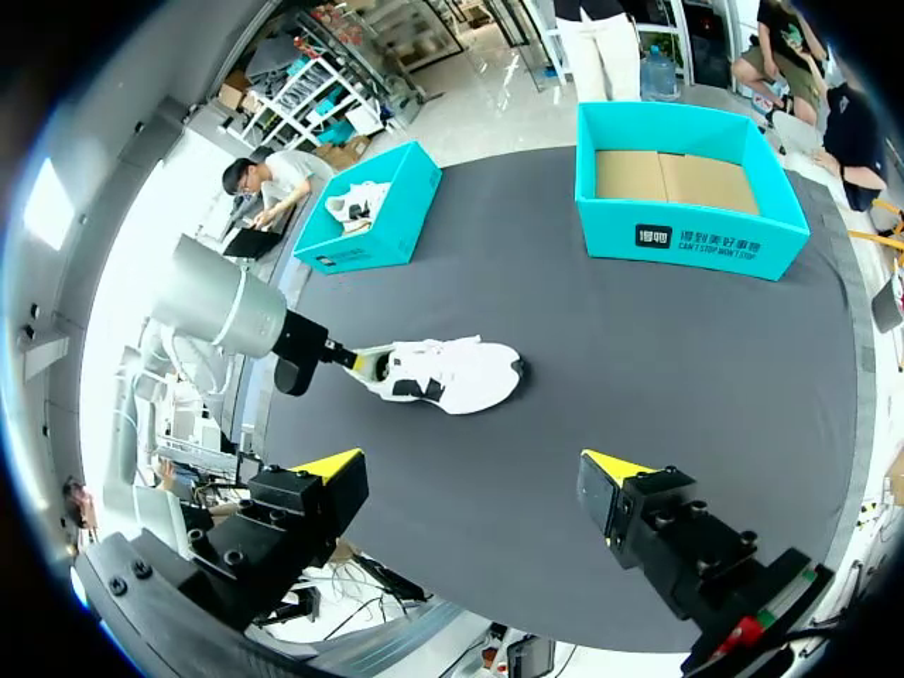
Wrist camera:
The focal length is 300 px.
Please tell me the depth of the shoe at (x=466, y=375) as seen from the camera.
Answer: Around 45.4cm
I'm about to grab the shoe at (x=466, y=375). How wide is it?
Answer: Around 10.7cm
